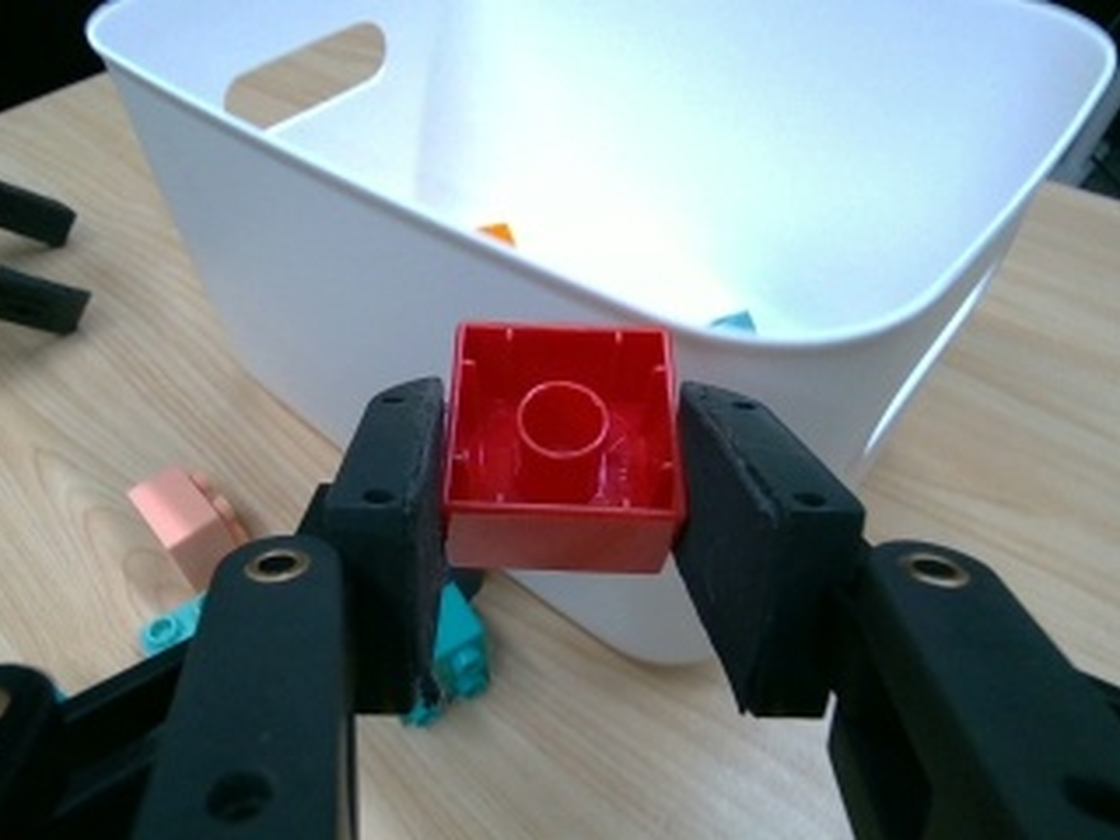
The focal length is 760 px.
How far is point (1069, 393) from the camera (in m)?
0.31
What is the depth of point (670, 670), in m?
0.24
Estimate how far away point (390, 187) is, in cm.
36.9
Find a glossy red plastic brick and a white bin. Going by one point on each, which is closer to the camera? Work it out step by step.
Glossy red plastic brick: pixel (565, 495), depth ≈ 10.1 cm
White bin: pixel (771, 159), depth ≈ 28.8 cm
Compare the depths: 10.1 < 28.8
Closer: glossy red plastic brick
